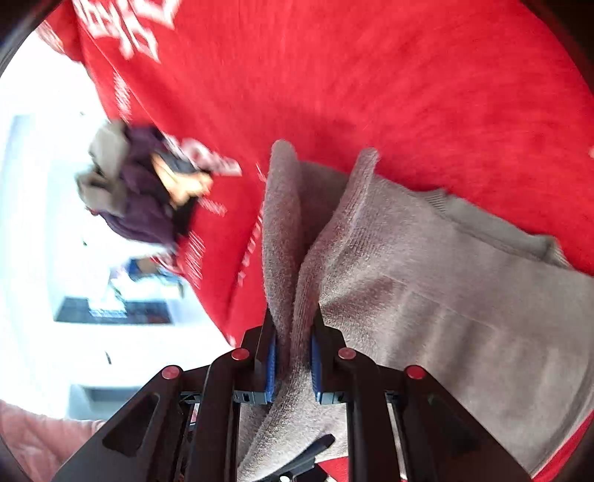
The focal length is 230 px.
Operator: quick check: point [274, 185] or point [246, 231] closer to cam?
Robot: point [274, 185]
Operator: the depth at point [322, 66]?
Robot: 4.7 inches
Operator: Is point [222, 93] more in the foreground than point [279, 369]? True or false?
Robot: false
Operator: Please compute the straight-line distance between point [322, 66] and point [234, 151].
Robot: 13.7 inches
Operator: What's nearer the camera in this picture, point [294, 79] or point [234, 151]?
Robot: point [294, 79]
